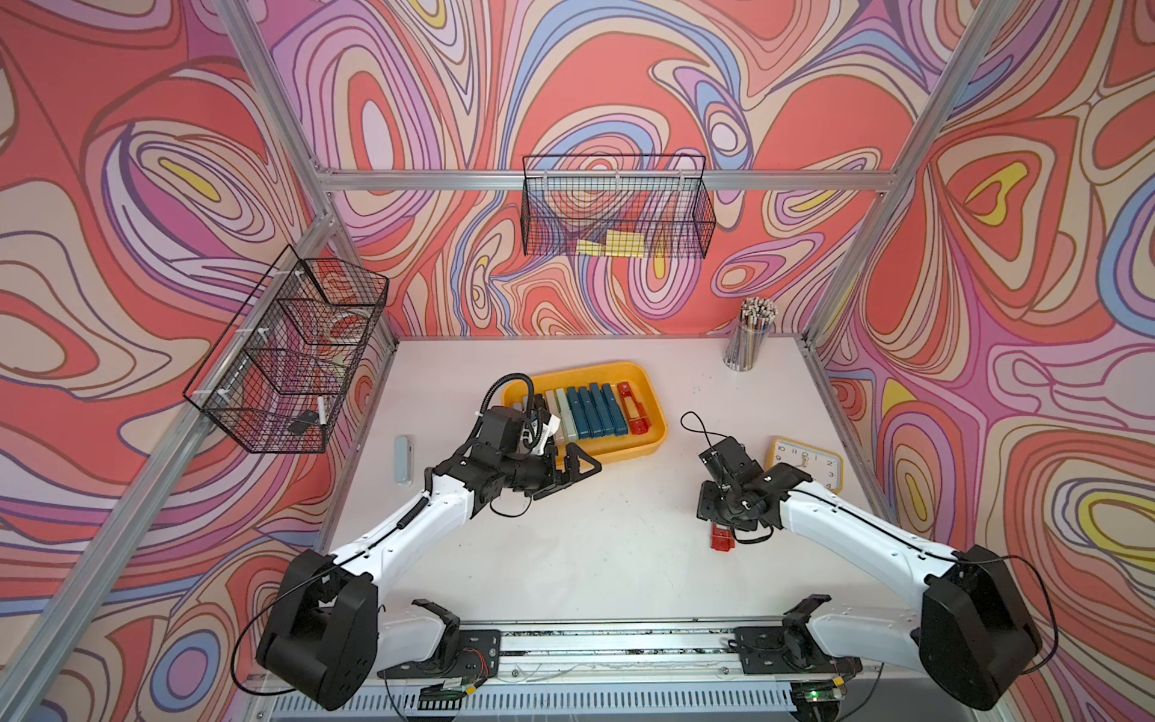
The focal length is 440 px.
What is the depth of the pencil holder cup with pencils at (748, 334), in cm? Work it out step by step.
True size ≈ 19.9 cm
Edges: (735, 370), (762, 298)
Size in the image = √((762 - 735)² + (370 - 298)²) = 77 px
Depth = focal length · true size / size in the image = 440 · 19.9 / 77 = 113.7 cm
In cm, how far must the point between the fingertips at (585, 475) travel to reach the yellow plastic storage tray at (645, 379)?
34.3
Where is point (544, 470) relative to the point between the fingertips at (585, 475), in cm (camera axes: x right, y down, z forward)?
-6.7, -2.5, -7.3
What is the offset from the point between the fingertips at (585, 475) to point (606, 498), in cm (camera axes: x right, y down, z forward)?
4.6, 7.7, 13.3
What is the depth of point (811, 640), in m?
0.64
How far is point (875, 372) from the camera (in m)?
1.01
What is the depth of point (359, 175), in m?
0.91
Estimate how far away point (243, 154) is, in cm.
73.8
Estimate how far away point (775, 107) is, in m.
0.84
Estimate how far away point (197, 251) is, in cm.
64.5
